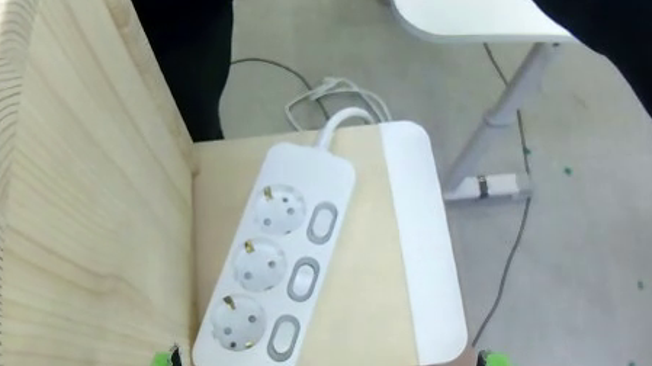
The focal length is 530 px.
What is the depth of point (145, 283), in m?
0.259
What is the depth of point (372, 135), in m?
0.428
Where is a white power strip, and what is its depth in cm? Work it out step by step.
Location: (269, 286)
Edge pixels: (230, 250), (322, 281)
Span in pixels = √((322 - 230)² + (281 - 250)²) = 97 px
True span ≈ 6.8 cm
Distance from the camera = focal length × true span / span in pixels = 530 × 6.8 / 97 = 37.2 cm
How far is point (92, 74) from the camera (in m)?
0.194
